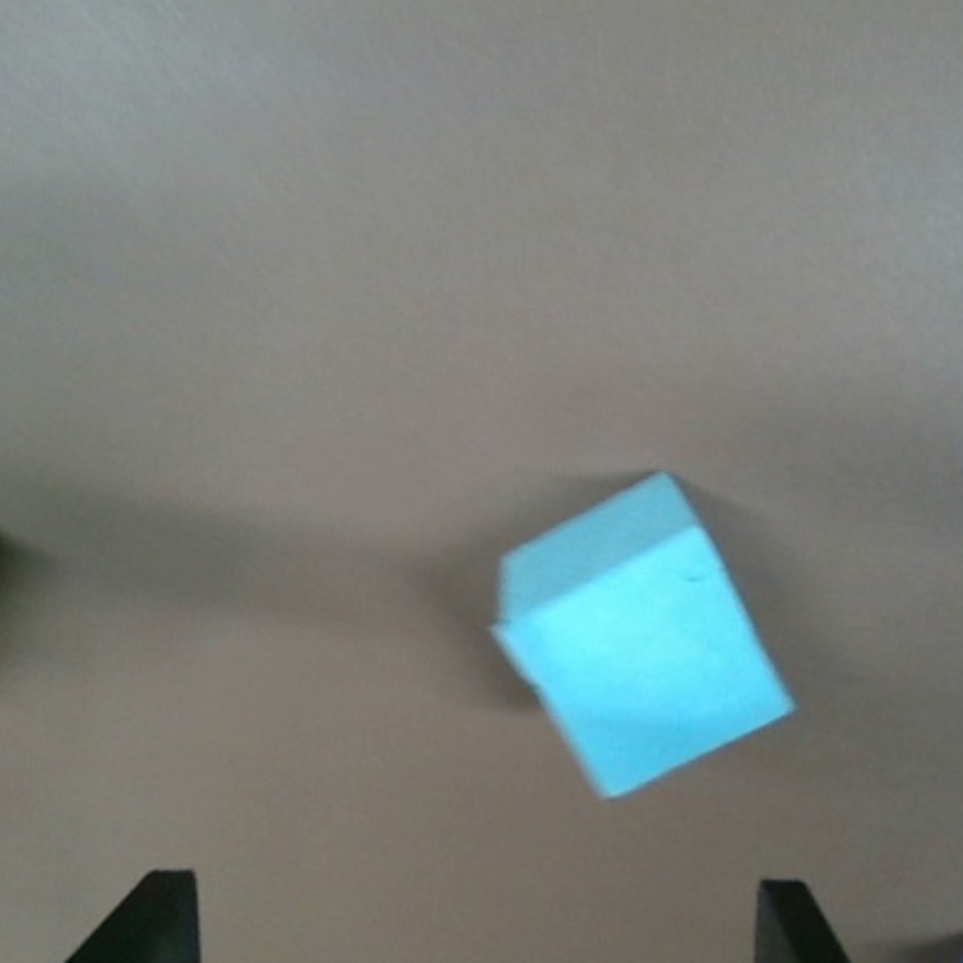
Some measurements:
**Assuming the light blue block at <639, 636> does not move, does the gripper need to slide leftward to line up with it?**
Nope.

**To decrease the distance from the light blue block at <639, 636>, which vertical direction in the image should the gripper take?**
Up.

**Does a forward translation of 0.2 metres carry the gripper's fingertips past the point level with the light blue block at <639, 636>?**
Yep.

